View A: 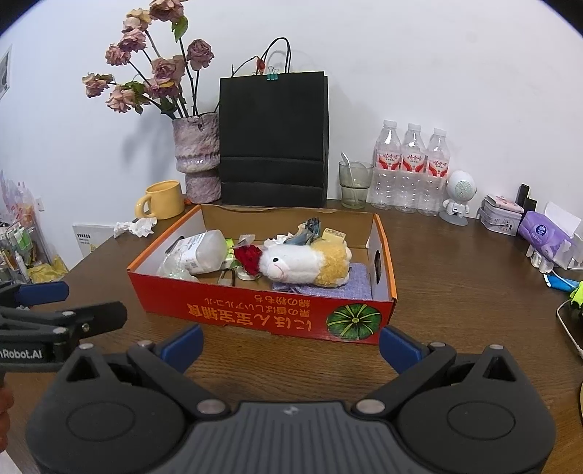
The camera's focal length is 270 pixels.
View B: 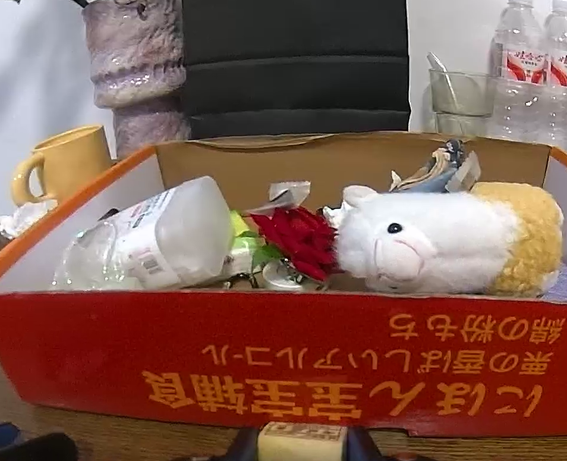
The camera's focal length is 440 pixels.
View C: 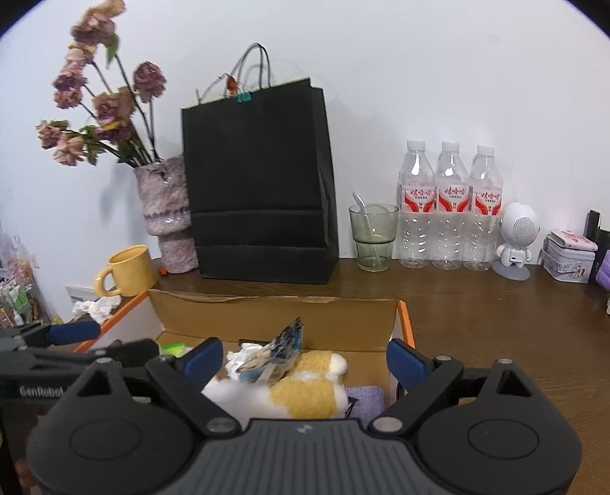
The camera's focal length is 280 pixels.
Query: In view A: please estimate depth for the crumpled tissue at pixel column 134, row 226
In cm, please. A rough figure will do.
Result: 57cm
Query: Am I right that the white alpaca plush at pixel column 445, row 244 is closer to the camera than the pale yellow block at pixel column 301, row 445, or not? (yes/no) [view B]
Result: no
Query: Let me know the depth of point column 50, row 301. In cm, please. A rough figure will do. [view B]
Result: 15cm
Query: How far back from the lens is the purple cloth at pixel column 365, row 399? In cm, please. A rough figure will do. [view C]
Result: 25cm
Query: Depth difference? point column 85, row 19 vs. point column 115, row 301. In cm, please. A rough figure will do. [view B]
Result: 36cm
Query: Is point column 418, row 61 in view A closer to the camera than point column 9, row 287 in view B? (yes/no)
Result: no
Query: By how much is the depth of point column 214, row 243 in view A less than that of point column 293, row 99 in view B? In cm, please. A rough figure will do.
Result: 10cm
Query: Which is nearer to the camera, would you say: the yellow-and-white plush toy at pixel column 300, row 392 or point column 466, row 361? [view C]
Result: the yellow-and-white plush toy at pixel column 300, row 392
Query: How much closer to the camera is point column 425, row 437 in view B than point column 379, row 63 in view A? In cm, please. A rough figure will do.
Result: 35cm
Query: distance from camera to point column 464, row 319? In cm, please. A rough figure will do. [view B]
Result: 12cm
